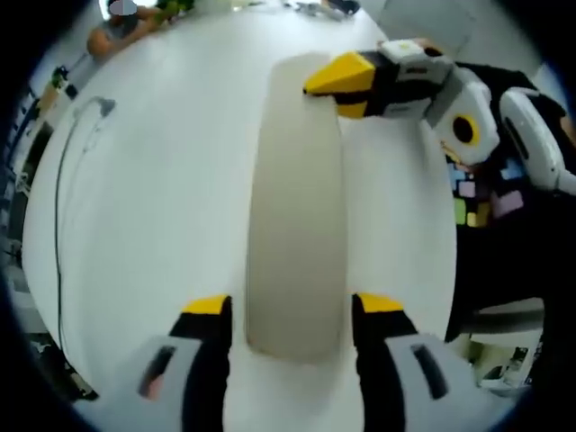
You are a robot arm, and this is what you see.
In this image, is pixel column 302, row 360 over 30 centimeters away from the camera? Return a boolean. false
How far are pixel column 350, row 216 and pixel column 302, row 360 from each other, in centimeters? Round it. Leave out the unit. 13
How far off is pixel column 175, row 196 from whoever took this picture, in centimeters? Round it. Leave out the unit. 15
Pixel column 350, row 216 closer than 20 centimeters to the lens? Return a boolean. true
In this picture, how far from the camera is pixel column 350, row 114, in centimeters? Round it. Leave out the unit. 13
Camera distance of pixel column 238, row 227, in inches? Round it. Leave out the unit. 6
